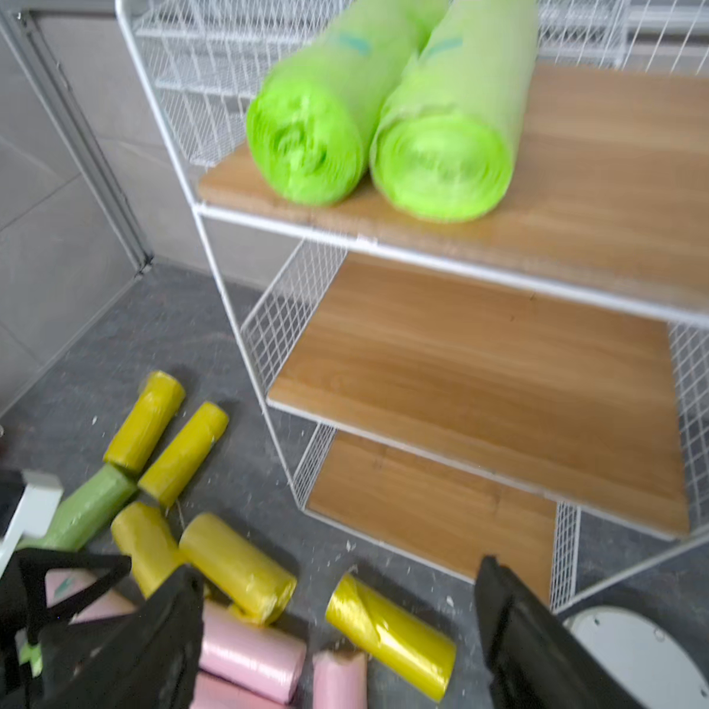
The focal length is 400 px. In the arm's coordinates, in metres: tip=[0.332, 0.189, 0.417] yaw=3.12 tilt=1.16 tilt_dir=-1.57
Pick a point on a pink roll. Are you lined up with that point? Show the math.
Pink roll: at (338, 670)
Where the gripper would land if it went straight down: (369, 682)
Gap right in the picture ≈ -0.028 m
Gap up in the picture ≈ 0.006 m
Picture right, in the arm's axes = (cos(yaw), sin(yaw)) = (cos(3.12), sin(3.12)) = (-1.000, 0.022)
Picture up, in the arm's axes = (-sin(yaw), cos(yaw)) = (-0.022, -1.000)
Move = gap right · picture right + gap up · picture up = -0.028 · (-1.000, 0.022) + 0.006 · (-0.022, -1.000) = (0.028, -0.007) m
New position = tip + move = (0.332, 0.189) + (0.028, -0.007) = (0.360, 0.182) m
Distance to move = √(0.028² + (-0.007)²) = 0.029 m
Lined up (within 0.02 m)? 0.029 ≥ 0.02, so no
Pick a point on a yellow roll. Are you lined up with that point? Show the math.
Yellow roll: at (386, 631)
Where the gripper would land if it went straight down: (369, 682)
Gap right in the picture ≈ 0.018 m
Gap up in the picture ≈ 0.035 m
Picture right, in the arm's axes = (cos(yaw), sin(yaw)) = (cos(3.12), sin(3.12)) = (-1.000, 0.022)
Picture up, in the arm's axes = (-sin(yaw), cos(yaw)) = (-0.022, -1.000)
Move = gap right · picture right + gap up · picture up = 0.018 · (-1.000, 0.022) + 0.035 · (-0.022, -1.000) = (-0.019, -0.035) m
New position = tip + move = (0.332, 0.189) + (-0.019, -0.035) = (0.313, 0.154) m
Distance to move = √((-0.019)² + (-0.035)²) = 0.040 m
Lined up (within 0.02 m)? 0.040 ≥ 0.02, so no
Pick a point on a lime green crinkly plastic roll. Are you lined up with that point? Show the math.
Lime green crinkly plastic roll: at (315, 109)
Where the gripper would land if it went straight down: (369, 682)
Gap right in the picture ≈ -0.010 m
Gap up in the picture ≈ 0.137 m
Picture right, in the arm's axes = (cos(yaw), sin(yaw)) = (cos(3.12), sin(3.12)) = (-1.000, 0.022)
Picture up, in the arm's axes = (-sin(yaw), cos(yaw)) = (-0.022, -1.000)
Move = gap right · picture right + gap up · picture up = -0.010 · (-1.000, 0.022) + 0.137 · (-0.022, -1.000) = (0.007, -0.137) m
New position = tip + move = (0.332, 0.189) + (0.007, -0.137) = (0.339, 0.052) m
Distance to move = √(0.007² + (-0.137)²) = 0.137 m
Lined up (within 0.02 m)? 0.137 ≥ 0.02, so no
